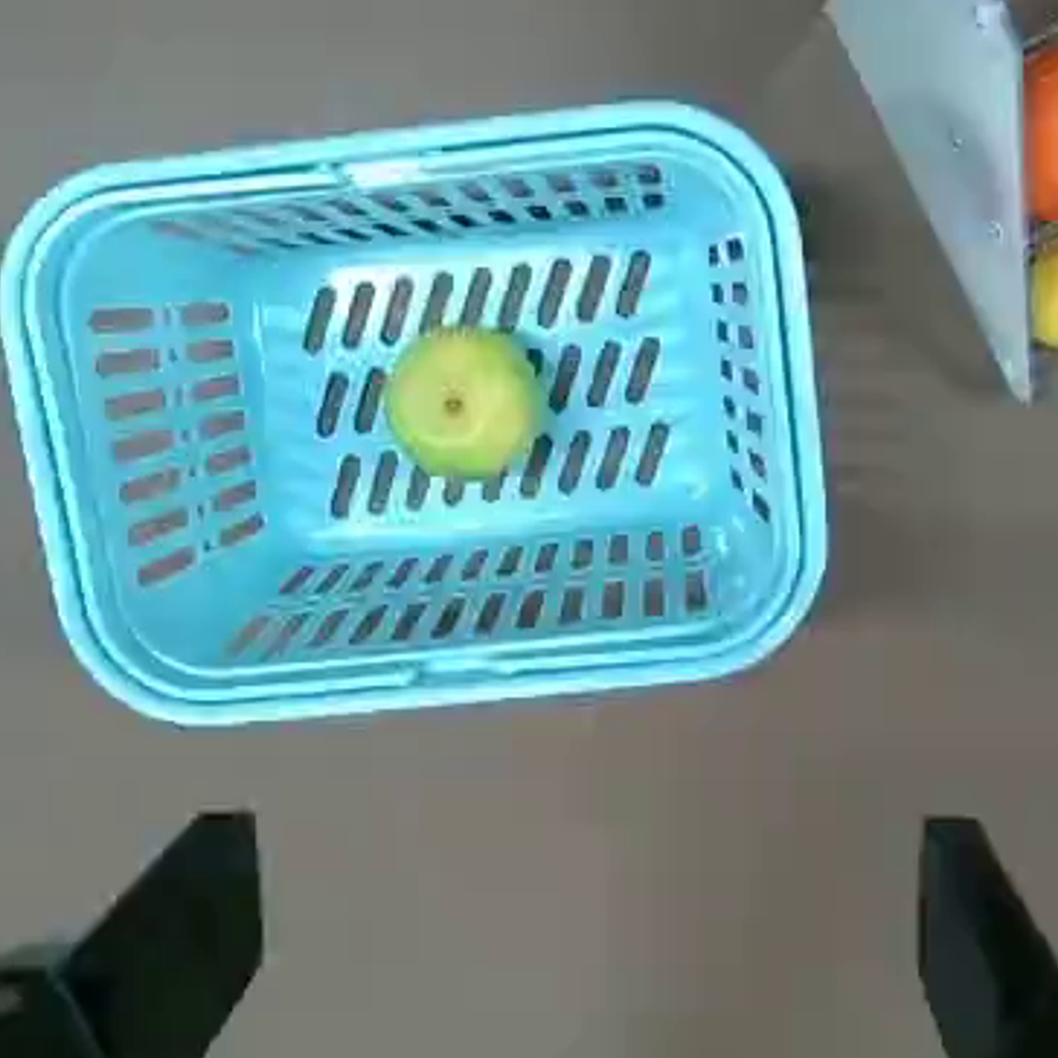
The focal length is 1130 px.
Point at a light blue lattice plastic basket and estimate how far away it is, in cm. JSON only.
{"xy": [143, 611], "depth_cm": 49.6}
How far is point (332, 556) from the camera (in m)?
0.637
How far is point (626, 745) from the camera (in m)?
0.662
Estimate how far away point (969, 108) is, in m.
0.462
